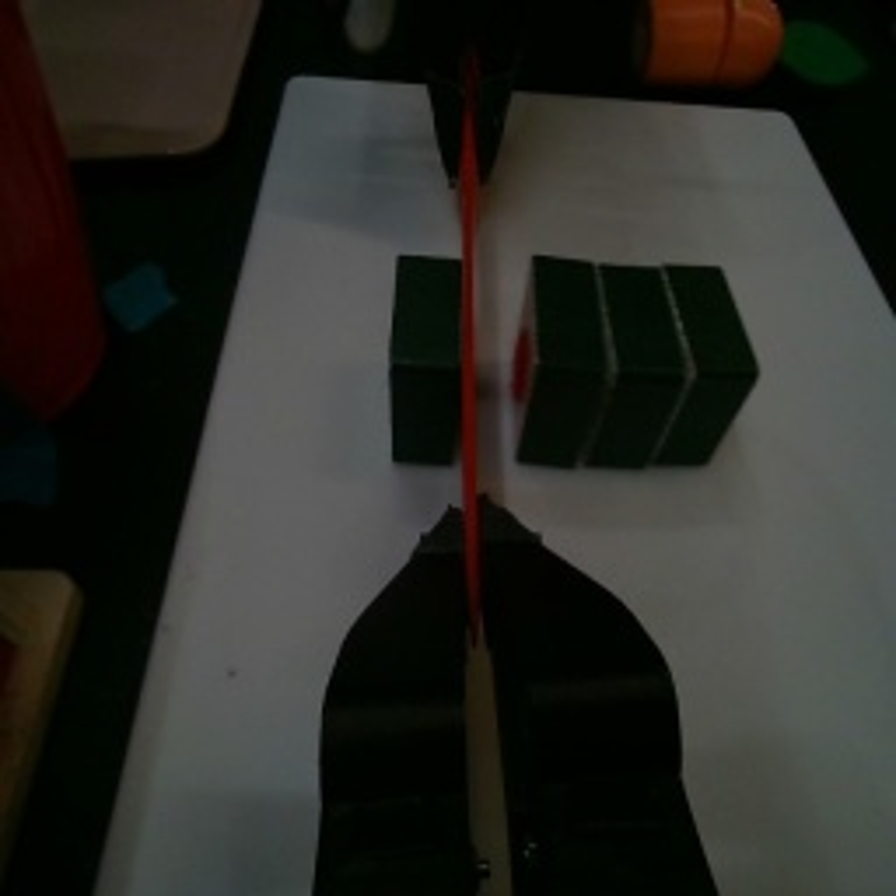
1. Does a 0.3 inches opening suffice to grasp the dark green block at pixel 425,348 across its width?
No.
